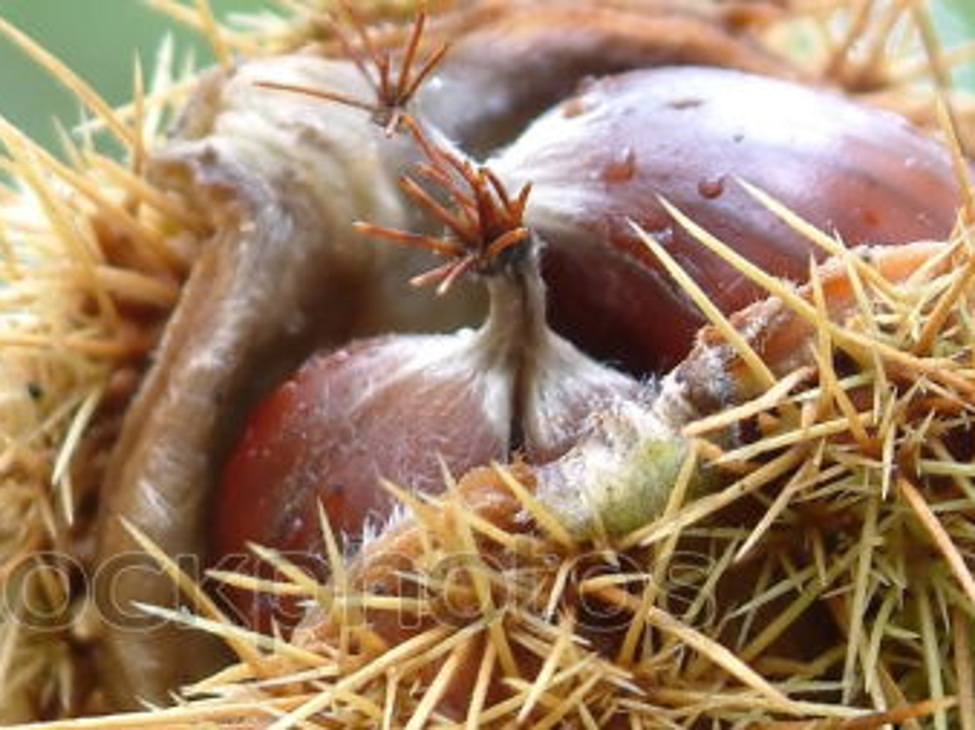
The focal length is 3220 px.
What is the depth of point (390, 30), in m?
0.163
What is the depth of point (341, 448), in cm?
14.8
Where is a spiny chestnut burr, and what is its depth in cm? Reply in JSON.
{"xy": [607, 500], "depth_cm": 13.7}
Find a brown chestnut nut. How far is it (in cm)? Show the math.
Position in the image: (711, 188)
Edges: (532, 229), (953, 154)
Size in pixels = sqrt((953 - 532)**2 + (229 - 154)**2) = 428 px
True size ~ 2.0 cm
Distance = focal length * true size / size in pixels = 3220 * 2.0 / 428 = 15.0 cm
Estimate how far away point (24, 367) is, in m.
0.158
